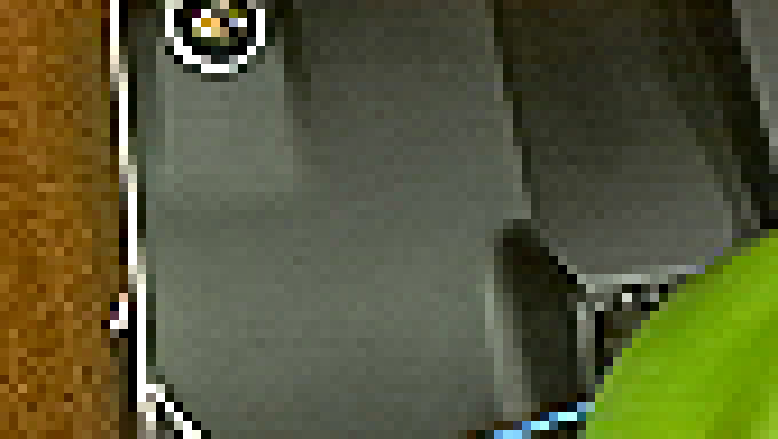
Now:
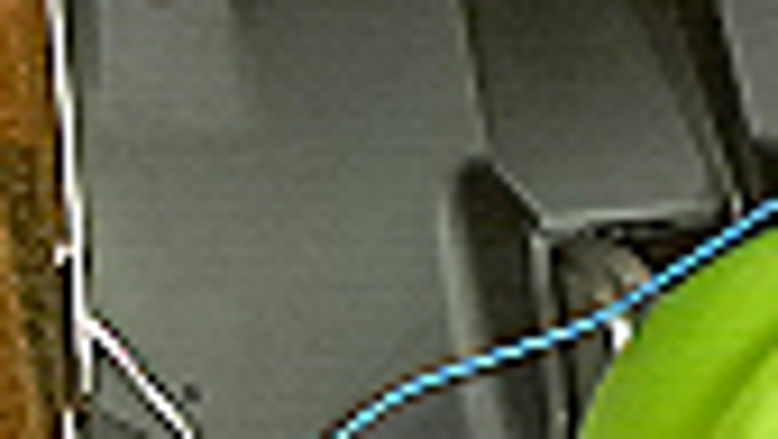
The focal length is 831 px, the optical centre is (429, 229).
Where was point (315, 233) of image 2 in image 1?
[366, 299]
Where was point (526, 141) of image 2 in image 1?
[567, 206]
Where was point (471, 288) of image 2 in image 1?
[514, 351]
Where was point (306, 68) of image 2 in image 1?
[357, 139]
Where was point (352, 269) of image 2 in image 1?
[401, 334]
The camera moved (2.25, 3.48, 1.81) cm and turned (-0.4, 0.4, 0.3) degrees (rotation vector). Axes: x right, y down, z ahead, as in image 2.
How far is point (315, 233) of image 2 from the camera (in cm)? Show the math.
In image 1: (366, 299)
Lens distortion: small
Without the rotation = (366, 299) rotated by (0.4, -0.4, -0.3) degrees = (361, 294)
Disparity in y = 294 - 233 = 61 px
Pixels from centre = 294 - 229 = 65 px
Depth = (focal length * move down - pixels from centre * move ahead) / disparity = (831 * 3.48 - 65 * 1.81) / 61 = (2891.88 - 117.65) / 61 = 2774.23 / 61 = 45.5 cm
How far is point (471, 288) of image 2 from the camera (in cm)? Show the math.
In image 1: (514, 351)
Lens distortion: small
Without the rotation = (514, 351) rotated by (0.4, -0.4, -0.3) degrees = (509, 345)
Disparity in y = 345 - 288 = 57 px
Pixels from centre = 345 - 229 = 116 px
Depth = (focal length * move down - pixels from centre * move ahead) / disparity = (831 * 3.48 - 116 * 1.81) / 57 = (2891.88 - 209.96) / 57 = 2681.92 / 57 = 47.1 cm
